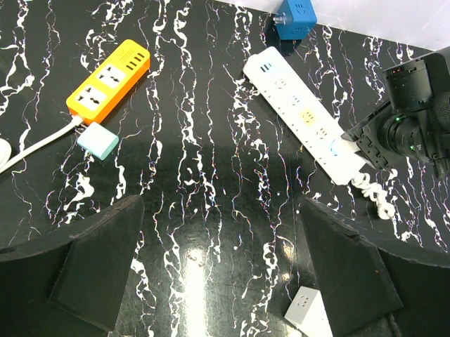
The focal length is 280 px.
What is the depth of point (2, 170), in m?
0.380
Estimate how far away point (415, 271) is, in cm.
6.3
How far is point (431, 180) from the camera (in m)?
0.620
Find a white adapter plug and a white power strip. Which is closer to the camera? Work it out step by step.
White adapter plug: at (306, 314), depth ≈ 40.2 cm
White power strip: at (271, 74), depth ≈ 52.7 cm
Depths: 40.2 < 52.7
Closer to the camera: white adapter plug
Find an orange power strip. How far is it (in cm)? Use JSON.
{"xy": [95, 97], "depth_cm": 41.9}
